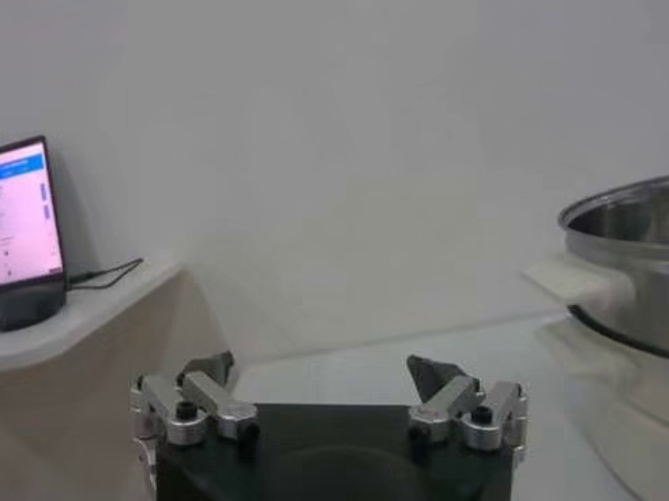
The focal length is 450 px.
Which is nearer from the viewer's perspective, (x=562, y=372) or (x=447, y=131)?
(x=562, y=372)

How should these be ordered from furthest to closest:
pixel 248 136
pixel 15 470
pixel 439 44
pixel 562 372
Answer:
1. pixel 15 470
2. pixel 248 136
3. pixel 439 44
4. pixel 562 372

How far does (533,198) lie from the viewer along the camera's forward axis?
679mm

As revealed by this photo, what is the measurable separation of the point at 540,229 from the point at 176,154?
575 mm

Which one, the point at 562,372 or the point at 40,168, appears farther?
the point at 40,168

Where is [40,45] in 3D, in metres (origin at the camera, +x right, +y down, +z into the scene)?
(-0.478, -0.333, 0.691)

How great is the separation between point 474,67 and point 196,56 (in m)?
0.414

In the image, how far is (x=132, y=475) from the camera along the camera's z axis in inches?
33.29

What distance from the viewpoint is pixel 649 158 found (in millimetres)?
656

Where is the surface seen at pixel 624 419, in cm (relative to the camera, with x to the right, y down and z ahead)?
(22.0, 12.9, 35.3)

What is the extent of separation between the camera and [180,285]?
2.464 feet

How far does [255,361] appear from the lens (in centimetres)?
76.8

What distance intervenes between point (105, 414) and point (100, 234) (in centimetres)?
34.8

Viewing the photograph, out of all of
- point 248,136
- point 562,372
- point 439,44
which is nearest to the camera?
point 562,372

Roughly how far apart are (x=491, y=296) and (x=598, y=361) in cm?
38.7

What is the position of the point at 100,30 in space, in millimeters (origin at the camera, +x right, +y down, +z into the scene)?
(-370, -347, 679)

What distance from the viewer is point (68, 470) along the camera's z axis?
857 mm

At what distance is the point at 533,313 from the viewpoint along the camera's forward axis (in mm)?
710

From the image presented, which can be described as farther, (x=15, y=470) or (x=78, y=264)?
(x=15, y=470)

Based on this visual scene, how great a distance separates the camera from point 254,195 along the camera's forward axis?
0.711 metres

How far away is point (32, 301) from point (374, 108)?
0.527m

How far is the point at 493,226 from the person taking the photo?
69.1cm

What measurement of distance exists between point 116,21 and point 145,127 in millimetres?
165
